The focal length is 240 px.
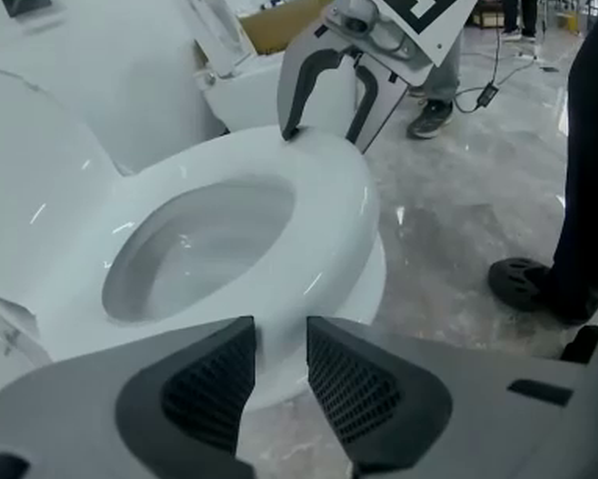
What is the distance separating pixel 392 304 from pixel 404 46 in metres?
0.571

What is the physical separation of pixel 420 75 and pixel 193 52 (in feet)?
4.632

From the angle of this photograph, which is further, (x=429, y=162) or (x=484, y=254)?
(x=429, y=162)

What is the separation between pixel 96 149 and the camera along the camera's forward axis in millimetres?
367

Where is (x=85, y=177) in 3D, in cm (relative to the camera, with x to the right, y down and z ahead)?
(-42.3, -10.9, 35.2)

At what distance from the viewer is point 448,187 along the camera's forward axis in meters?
0.739

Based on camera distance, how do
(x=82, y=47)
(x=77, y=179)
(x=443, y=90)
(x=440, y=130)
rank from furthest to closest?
(x=440, y=130)
(x=443, y=90)
(x=82, y=47)
(x=77, y=179)

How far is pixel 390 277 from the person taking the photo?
2.069 ft

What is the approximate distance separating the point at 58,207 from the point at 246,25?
1.231m

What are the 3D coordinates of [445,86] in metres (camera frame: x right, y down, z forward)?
(0.635, -0.618, 0.792)

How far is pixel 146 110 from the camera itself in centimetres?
79.7

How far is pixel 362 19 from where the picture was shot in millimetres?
126

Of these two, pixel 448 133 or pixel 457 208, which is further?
pixel 448 133

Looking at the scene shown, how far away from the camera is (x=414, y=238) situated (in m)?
0.675

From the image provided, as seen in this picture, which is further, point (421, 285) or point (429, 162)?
point (429, 162)

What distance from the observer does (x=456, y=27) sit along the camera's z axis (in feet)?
0.363

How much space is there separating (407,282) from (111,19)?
1445 mm

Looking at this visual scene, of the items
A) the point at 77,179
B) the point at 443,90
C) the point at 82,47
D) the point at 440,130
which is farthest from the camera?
the point at 440,130

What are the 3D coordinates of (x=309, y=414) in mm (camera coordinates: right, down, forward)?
(29, 406, 500)

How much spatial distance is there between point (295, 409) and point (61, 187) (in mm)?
685

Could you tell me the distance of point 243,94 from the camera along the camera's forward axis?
2.821 ft

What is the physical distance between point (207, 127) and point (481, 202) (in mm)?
1324

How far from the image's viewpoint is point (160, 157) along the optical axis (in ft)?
2.954
